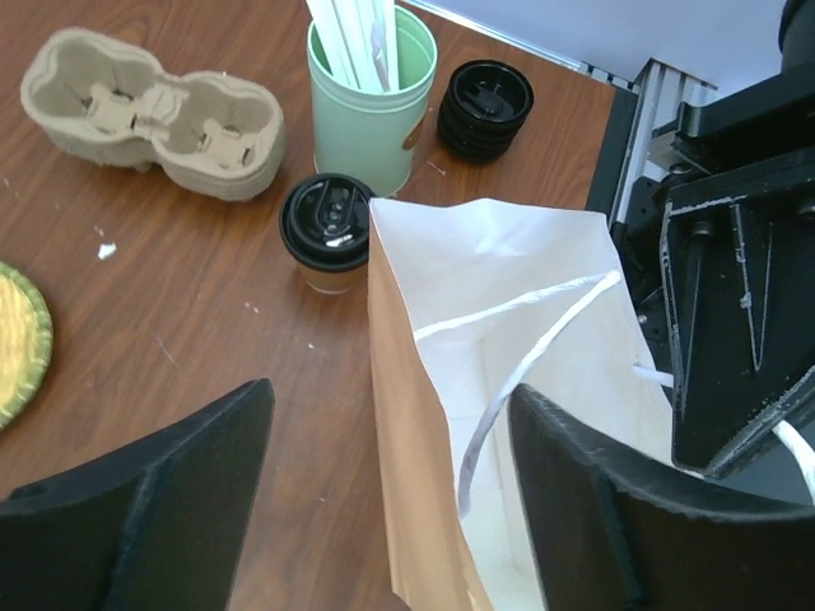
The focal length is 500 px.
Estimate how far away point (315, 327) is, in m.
0.476
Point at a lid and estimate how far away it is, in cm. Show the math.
Pixel: (324, 219)
Opposite edges: (321, 266), (329, 174)
Apparent size = sqrt((329 - 321)^2 + (266 - 174)^2) = 92 px
Actual size ≈ 7.7 cm
Distance from the camera = focal length * actual size / apparent size = 500 * 7.7 / 92 = 41.8 cm
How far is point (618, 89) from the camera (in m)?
0.658
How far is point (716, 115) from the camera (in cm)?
14.7
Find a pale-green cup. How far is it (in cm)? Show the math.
Pixel: (366, 133)
Opposite edges: (312, 107), (426, 99)
Apparent size = sqrt((426 - 312)^2 + (107 - 99)^2) = 114 px
Actual size ≈ 10.1 cm
Distance from the camera = focal length * actual size / apparent size = 500 * 10.1 / 114 = 44.3 cm
